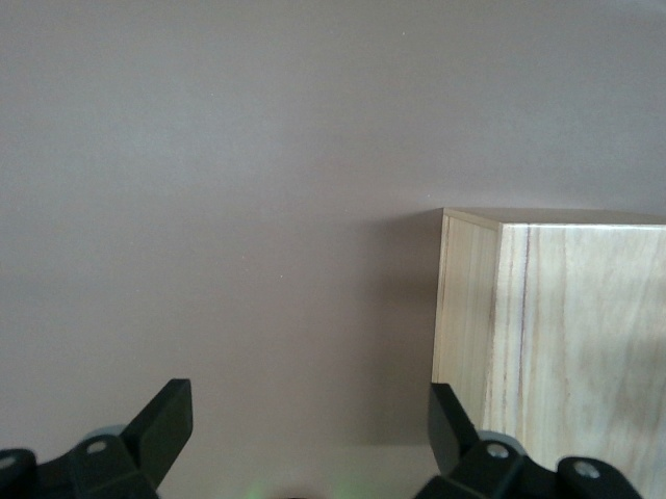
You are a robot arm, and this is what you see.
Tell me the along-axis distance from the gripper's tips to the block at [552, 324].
~10.6 in.
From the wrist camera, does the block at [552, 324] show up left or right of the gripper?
Right.
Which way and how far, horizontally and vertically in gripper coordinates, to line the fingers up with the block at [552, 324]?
Right by 9.6 in, down by 1.5 in.
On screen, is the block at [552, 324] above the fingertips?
Yes.
